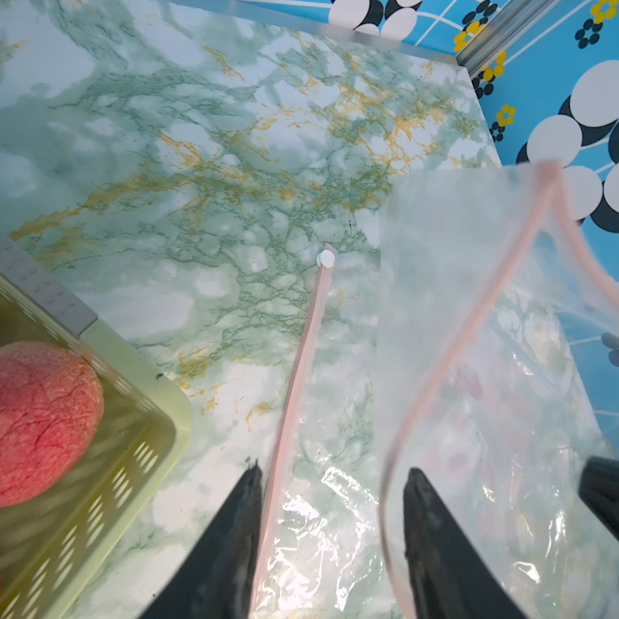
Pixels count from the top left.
the pale green basket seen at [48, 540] left or right of hand:
left
in-hand camera vertical offset from the gripper axis to the pale green basket (inches; count up as positive):
-4.2
fingertips to the pale green basket along approach axis (inches):
1.9
